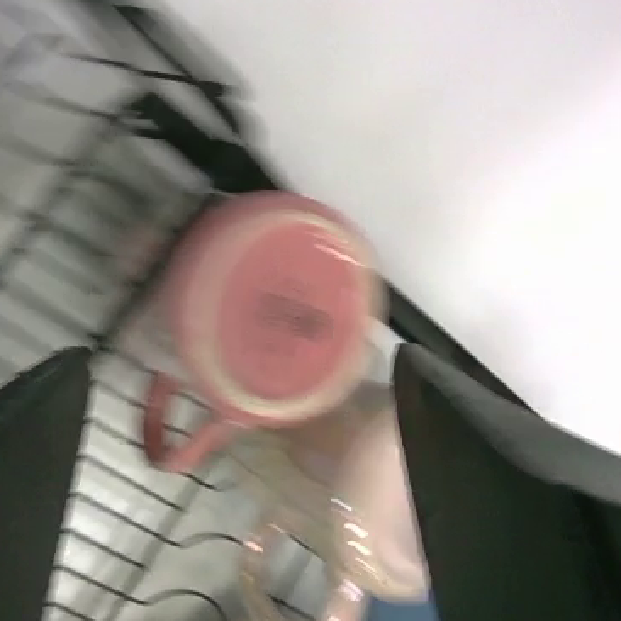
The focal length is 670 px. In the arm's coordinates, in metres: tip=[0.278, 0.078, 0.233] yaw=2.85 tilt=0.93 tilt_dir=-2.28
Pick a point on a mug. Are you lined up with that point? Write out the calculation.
Mug: at (272, 296)
Spot straight below the gripper: (51, 299)
Gap right in the image ≈ 0.054 m
Gap up in the image ≈ 0.007 m
Image right, in the arm's axes = (cos(yaw), sin(yaw)) = (cos(2.85), sin(2.85)) = (-0.958, 0.287)
Image up, in the arm's axes = (-sin(yaw), cos(yaw)) = (-0.287, -0.958)
Move = gap right * image right + gap up * image up = 0.054 * (-0.958, 0.287) + 0.007 * (-0.287, -0.958) = (-0.054, 0.009) m
New position = tip + move = (0.278, 0.078) + (-0.054, 0.009) = (0.224, 0.087) m
Length of the move = sqrt((-0.054)^2 + 0.009^2) = 0.055 m
Lined up (within 0.02 m)? 0.055 >= 0.02, so no
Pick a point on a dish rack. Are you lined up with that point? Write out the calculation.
Dish rack: at (129, 131)
Spot straight below the gripper: (51, 299)
Gap right in the image ≈ 0.043 m
Gap up in the image ≈ 0.086 m
Image right, in the arm's axes = (cos(yaw), sin(yaw)) = (cos(2.85), sin(2.85)) = (-0.958, 0.287)
Image up, in the arm's axes = (-sin(yaw), cos(yaw)) = (-0.287, -0.958)
Move = gap right * image right + gap up * image up = 0.043 * (-0.958, 0.287) + 0.086 * (-0.287, -0.958) = (-0.066, -0.070) m
New position = tip + move = (0.278, 0.078) + (-0.066, -0.070) = (0.212, 0.008) m
Length of the move = sqrt((-0.066)^2 + (-0.070)^2) = 0.096 m
Lined up (within 0.02 m)? 0.096 >= 0.02, so no
